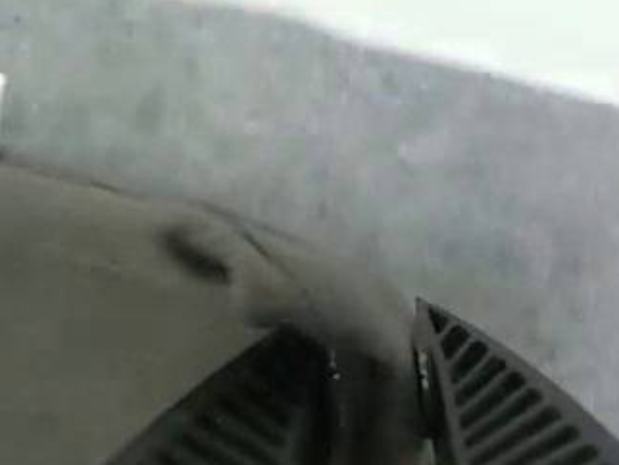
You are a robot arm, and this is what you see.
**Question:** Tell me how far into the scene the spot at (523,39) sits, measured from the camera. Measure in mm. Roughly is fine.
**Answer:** 332 millimetres

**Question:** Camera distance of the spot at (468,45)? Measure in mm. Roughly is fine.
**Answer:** 333 millimetres

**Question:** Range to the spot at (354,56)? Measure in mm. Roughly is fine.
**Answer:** 319 millimetres

